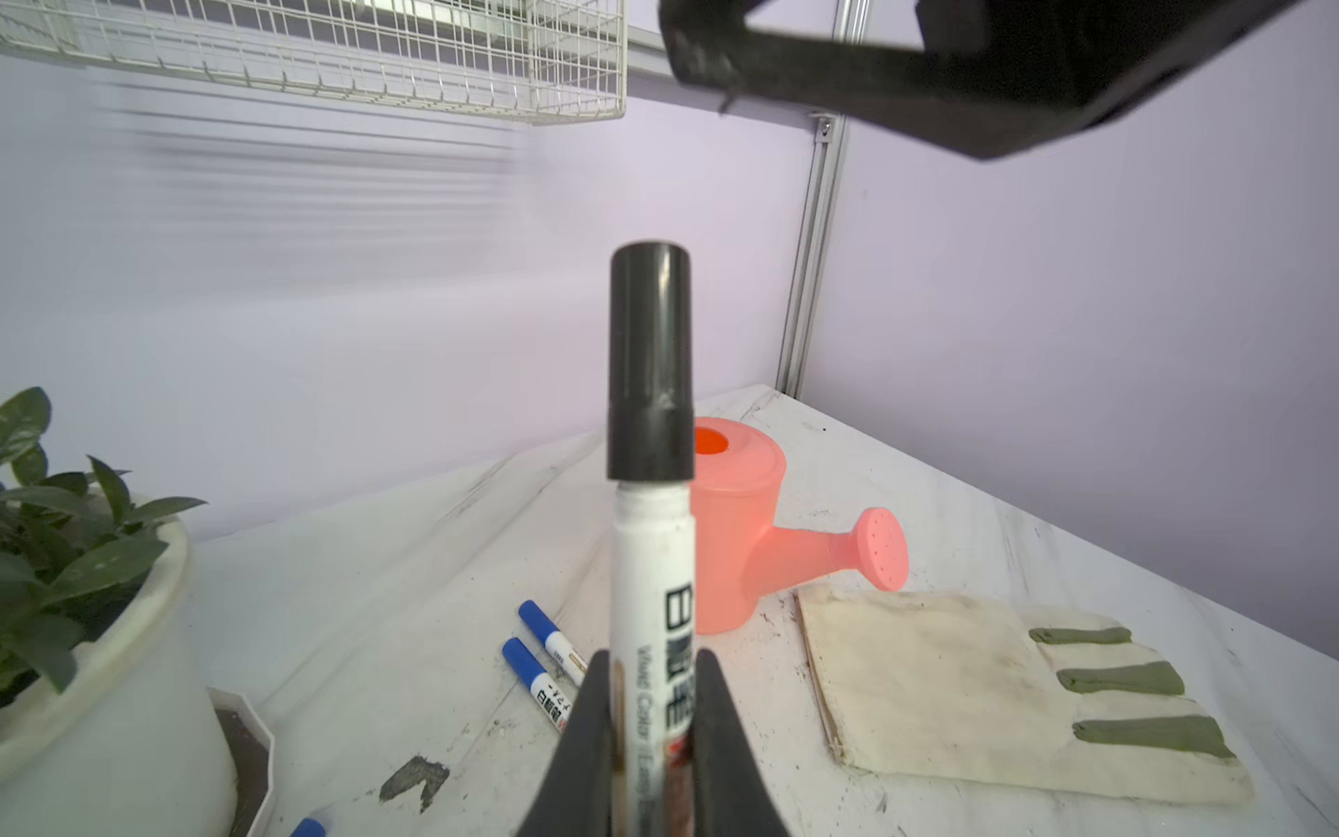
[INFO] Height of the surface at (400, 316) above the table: 15.4 cm
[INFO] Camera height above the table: 27.8 cm
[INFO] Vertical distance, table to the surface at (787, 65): 29.7 cm
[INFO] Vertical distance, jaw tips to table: 19.2 cm
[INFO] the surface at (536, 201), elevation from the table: 24.5 cm
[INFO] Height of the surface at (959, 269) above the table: 20.2 cm
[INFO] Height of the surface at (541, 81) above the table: 33.5 cm
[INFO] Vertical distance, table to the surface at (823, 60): 29.8 cm
